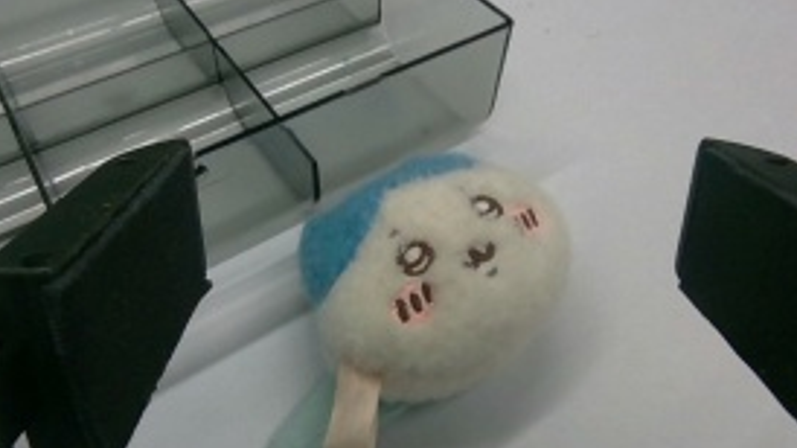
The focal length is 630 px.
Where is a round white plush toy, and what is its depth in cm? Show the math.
Position in the image: (434, 257)
Edges: (320, 216), (452, 394)
Apparent size = sqrt((452 - 320)**2 + (394 - 216)**2) = 222 px
Physical size ~ 4.9 cm
Distance from the camera = focal length * physical size / apparent size = 630 * 4.9 / 222 = 13.9 cm
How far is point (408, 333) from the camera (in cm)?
12.8
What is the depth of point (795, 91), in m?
0.221
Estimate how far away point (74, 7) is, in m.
0.216
